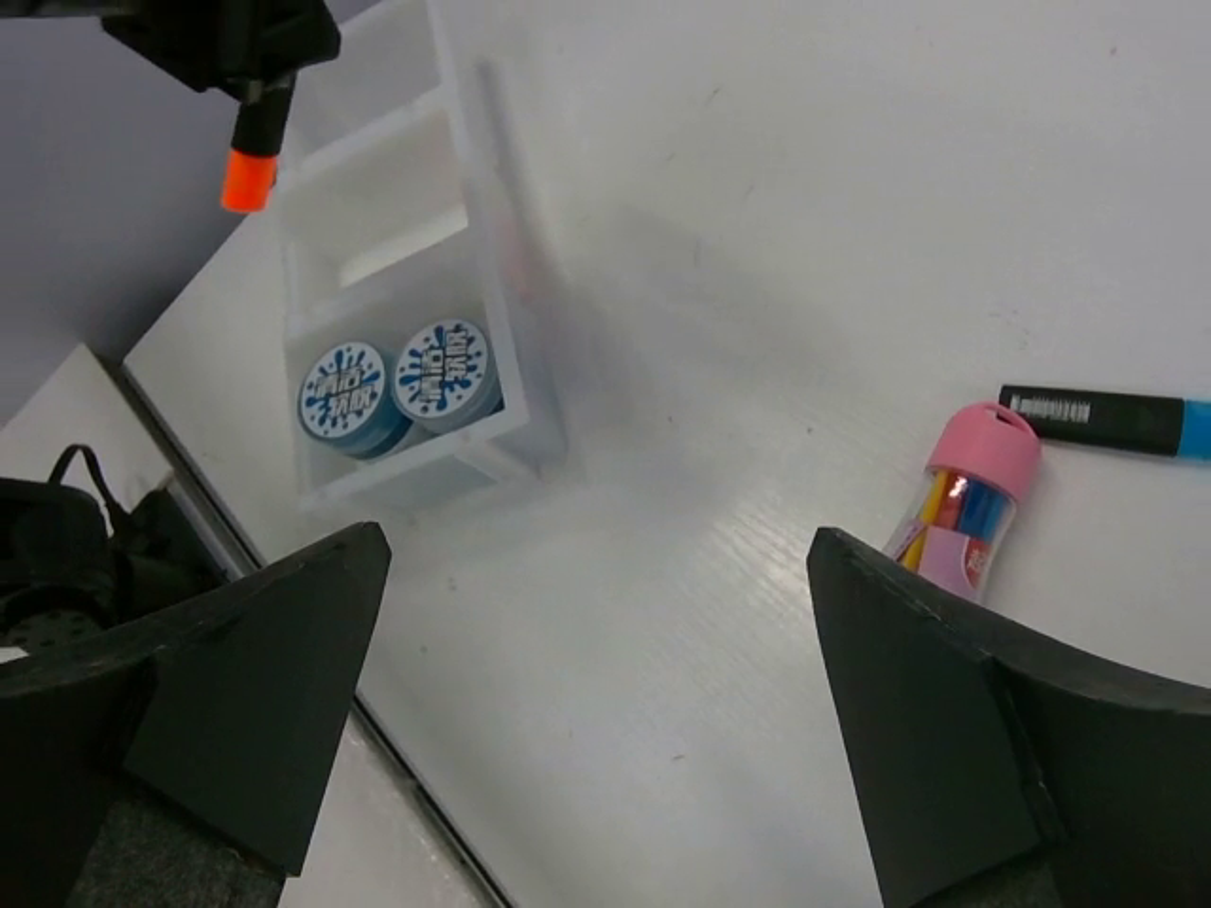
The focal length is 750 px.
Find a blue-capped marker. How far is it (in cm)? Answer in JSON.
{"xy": [1117, 417], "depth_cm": 33.1}
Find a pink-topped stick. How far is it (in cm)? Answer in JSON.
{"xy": [973, 492], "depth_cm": 32.1}
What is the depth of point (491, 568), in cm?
43.2
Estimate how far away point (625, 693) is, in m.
0.381
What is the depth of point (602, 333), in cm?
45.8
